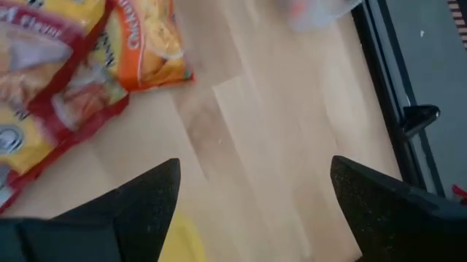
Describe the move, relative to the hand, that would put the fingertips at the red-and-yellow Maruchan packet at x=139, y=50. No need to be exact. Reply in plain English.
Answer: Go 10 centimeters to the left, 5 centimeters up and 14 centimeters forward.
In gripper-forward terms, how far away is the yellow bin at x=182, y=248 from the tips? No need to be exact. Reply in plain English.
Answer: Approx. 11 centimeters.
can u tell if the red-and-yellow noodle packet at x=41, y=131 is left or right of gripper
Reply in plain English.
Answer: It's left for the red-and-yellow noodle packet at x=41, y=131.
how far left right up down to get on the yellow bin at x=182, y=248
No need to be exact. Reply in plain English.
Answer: 7 centimeters to the left and 17 centimeters down to line up with the yellow bin at x=182, y=248.
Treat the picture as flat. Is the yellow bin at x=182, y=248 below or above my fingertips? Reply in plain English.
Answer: The yellow bin at x=182, y=248 appears below the fingertips in the picture.
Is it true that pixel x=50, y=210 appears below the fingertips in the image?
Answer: Yes.
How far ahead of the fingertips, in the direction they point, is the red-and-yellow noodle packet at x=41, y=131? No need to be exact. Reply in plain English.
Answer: 8 centimeters forward.
